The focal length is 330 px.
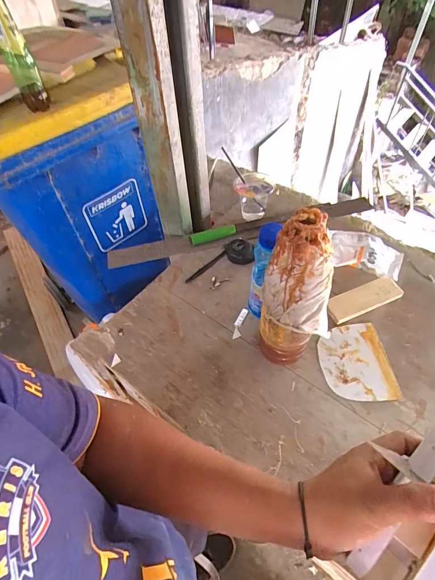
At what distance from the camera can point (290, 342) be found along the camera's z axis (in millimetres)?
521

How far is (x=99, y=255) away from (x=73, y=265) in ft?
0.326

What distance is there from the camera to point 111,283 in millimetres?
1222

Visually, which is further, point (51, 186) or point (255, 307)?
point (51, 186)

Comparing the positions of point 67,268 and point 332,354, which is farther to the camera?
point 67,268

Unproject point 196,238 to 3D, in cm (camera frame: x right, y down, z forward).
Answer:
(-4.8, -12.0, 79.2)

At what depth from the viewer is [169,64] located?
0.556m

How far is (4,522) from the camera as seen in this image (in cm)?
15.9

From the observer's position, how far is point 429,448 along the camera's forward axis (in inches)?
10.31

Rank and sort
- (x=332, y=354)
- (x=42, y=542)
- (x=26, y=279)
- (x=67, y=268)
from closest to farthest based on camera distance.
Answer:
(x=42, y=542), (x=332, y=354), (x=67, y=268), (x=26, y=279)

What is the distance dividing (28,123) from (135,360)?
1.971 feet

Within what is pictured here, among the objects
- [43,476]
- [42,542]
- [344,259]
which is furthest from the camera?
[344,259]

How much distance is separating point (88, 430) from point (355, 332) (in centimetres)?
51.2

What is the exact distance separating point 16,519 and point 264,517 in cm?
18.3

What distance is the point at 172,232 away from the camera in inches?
32.66

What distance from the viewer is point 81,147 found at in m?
0.851

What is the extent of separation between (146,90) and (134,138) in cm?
41.6

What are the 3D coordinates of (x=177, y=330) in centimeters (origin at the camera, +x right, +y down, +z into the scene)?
(-7.8, 8.0, 64.8)

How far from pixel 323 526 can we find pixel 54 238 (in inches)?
40.45

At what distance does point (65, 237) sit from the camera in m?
1.028

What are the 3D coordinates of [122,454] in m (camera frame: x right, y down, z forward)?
(-0.086, 0.150, 0.302)

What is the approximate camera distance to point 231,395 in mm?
571

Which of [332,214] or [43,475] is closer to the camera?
[43,475]
